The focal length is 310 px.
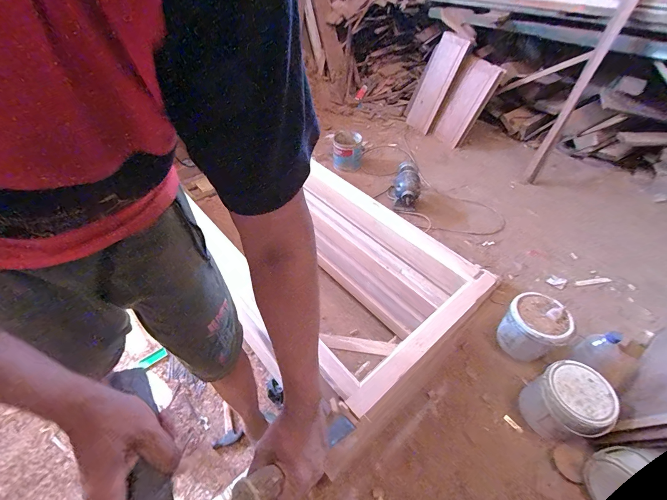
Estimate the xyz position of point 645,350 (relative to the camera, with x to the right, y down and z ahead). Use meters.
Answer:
(1.343, 0.434, 1.343)

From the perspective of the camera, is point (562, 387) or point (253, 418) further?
point (562, 387)

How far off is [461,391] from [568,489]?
1.273 feet

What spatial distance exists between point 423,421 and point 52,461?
1.162 metres

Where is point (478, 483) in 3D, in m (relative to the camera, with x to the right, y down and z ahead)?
(0.440, 0.710, 0.946)

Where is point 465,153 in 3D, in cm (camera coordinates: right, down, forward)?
(107.0, -78.4, 255.3)

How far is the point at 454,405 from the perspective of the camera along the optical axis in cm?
110.5

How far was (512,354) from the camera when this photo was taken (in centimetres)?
124.6

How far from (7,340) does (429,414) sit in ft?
3.685

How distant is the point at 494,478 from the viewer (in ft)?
3.137

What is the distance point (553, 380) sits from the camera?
37.50 inches

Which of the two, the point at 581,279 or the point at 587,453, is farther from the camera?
the point at 581,279

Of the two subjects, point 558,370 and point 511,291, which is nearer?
point 558,370

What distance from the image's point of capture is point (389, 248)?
0.992 meters

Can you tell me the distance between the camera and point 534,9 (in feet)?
6.838

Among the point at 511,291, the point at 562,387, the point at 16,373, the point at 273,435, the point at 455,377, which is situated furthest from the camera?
the point at 511,291

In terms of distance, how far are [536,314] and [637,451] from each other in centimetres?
44.7

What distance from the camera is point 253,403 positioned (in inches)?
33.87

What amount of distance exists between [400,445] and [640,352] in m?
1.169

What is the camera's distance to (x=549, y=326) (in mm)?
1116

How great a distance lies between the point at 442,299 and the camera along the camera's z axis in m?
0.895

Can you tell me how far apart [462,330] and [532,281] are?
1.643 feet

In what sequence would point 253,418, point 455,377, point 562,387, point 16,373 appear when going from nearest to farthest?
1. point 16,373
2. point 253,418
3. point 562,387
4. point 455,377
